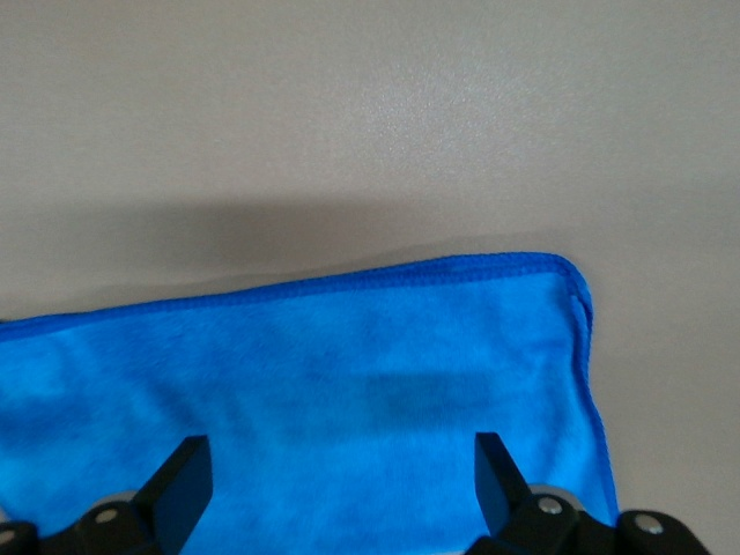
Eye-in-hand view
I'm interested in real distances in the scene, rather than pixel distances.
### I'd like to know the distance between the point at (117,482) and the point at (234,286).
Roughly 11.6 cm in a straight line.

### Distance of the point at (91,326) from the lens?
Roughly 19.7 cm from the viewpoint.

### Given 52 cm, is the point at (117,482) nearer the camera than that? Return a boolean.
True

